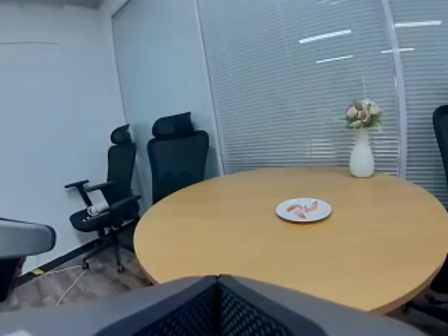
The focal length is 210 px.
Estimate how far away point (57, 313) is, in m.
0.047
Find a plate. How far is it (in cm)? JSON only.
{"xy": [306, 210], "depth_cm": 53.9}
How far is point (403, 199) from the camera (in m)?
0.487
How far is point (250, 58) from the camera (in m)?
1.103
